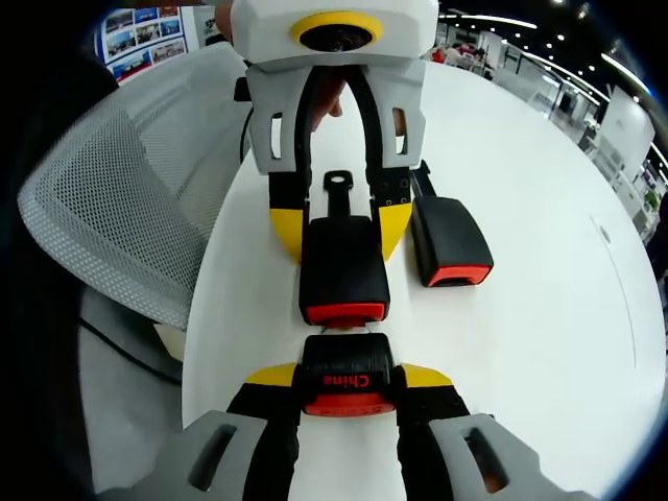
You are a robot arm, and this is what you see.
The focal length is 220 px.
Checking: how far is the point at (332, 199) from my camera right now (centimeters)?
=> 19.0 centimeters
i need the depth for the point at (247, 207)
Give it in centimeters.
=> 20.2 centimeters
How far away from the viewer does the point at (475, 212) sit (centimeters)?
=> 19.3 centimeters
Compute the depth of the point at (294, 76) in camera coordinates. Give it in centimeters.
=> 8.5 centimeters
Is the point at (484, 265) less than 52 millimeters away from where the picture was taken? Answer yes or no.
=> no
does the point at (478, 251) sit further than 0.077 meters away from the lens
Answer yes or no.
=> yes
